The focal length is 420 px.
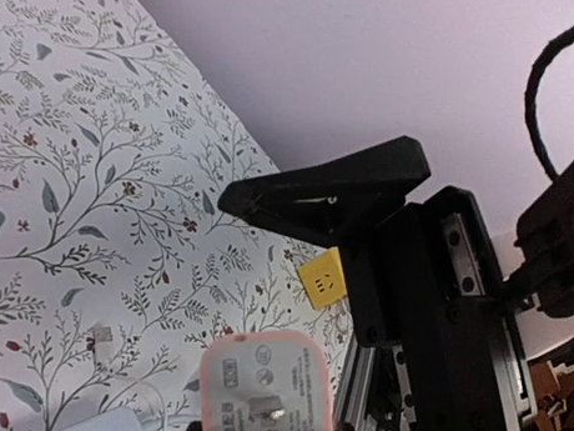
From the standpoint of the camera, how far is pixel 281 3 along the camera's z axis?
24.63 inches

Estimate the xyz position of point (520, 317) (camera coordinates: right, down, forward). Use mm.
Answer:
(98, 42, 157)

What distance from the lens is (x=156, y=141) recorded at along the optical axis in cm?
45.8

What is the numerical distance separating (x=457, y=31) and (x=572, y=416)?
4469 mm

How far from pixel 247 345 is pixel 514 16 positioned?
0.66m

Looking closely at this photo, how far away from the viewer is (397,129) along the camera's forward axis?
2.147 feet

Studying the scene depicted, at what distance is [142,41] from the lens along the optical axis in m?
0.55

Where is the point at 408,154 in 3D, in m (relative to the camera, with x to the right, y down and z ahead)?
(0.047, -0.024, 0.160)

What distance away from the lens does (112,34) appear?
49.9 cm

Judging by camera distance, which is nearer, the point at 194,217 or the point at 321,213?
the point at 321,213

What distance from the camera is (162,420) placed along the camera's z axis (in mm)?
281

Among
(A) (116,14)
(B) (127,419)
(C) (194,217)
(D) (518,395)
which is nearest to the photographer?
(D) (518,395)

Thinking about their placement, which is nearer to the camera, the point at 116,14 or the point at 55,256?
the point at 55,256

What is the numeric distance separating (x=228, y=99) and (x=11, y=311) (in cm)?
54.9

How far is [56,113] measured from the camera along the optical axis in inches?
13.99

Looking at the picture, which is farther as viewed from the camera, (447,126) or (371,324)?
(447,126)

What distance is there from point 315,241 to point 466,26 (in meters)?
0.54

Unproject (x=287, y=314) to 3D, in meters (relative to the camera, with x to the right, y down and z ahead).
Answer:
(0.001, 0.113, 0.479)

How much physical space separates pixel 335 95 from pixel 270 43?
136 millimetres

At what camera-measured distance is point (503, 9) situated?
0.53 m

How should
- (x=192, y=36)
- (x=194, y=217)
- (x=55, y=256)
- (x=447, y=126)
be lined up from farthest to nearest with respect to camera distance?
(x=192, y=36)
(x=447, y=126)
(x=194, y=217)
(x=55, y=256)

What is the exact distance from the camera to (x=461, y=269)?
0.16m
